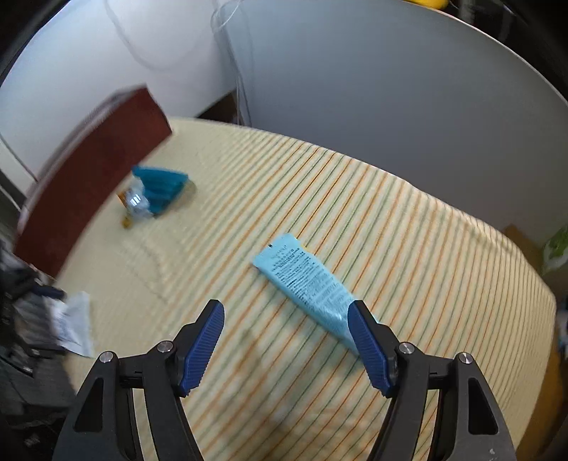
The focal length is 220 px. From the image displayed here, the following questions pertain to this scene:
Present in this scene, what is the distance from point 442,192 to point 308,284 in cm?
59.6

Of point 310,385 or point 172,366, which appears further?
point 310,385

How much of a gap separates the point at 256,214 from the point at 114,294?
6.44 inches

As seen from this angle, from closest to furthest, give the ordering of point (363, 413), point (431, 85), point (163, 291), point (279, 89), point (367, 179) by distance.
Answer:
point (363, 413) → point (163, 291) → point (367, 179) → point (431, 85) → point (279, 89)

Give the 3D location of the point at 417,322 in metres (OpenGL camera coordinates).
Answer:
(0.092, -0.053, -0.126)

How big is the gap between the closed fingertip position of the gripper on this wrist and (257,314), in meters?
0.026

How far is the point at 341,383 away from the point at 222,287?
10.8 cm

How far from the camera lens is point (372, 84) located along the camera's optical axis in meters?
0.379

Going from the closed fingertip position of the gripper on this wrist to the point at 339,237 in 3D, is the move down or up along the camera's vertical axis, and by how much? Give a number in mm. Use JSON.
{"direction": "up", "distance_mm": 44}

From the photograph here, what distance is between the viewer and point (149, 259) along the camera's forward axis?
17.7 centimetres

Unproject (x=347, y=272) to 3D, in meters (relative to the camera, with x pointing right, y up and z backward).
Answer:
(0.044, -0.018, -0.149)

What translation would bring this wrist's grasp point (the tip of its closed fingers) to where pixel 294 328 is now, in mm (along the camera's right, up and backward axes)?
(5, -17, -7)

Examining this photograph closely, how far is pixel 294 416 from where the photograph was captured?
0.110 meters

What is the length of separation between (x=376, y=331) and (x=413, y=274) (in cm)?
8.3

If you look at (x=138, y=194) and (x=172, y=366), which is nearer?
(x=172, y=366)

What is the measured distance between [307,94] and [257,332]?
0.605m

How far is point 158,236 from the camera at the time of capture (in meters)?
0.186

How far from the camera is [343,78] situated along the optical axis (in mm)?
404

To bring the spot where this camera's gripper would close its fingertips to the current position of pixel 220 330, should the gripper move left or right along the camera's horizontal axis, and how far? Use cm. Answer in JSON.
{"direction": "left", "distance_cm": 3.5}

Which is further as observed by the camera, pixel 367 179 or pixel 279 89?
pixel 279 89

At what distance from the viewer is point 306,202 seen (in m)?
0.179

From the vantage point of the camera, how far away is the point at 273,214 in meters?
0.178

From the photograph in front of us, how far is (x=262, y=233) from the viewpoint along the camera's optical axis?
17.1 centimetres

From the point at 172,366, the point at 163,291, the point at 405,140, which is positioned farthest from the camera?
the point at 405,140

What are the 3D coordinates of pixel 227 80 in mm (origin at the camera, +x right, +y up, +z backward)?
(-183, 525, -528)

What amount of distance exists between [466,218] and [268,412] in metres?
0.230

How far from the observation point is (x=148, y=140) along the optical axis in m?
0.251
